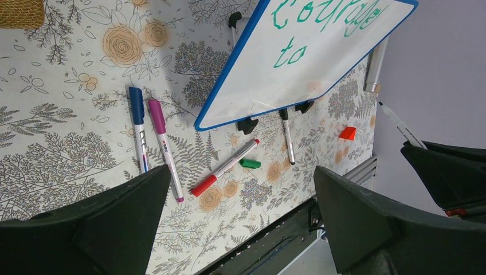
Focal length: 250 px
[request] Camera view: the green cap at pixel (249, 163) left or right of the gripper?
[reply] right
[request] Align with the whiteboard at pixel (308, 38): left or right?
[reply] right
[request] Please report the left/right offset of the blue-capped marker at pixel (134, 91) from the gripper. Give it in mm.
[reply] left: 117 millimeters
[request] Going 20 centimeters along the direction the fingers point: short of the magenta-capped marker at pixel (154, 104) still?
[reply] no
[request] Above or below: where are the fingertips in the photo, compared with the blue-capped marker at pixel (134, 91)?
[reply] below
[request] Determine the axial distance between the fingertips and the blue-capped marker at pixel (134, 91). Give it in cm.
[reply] 13.0 centimeters
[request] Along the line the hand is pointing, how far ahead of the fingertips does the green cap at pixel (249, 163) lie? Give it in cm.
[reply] 15.3 centimeters
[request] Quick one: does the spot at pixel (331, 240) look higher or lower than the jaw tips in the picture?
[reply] lower
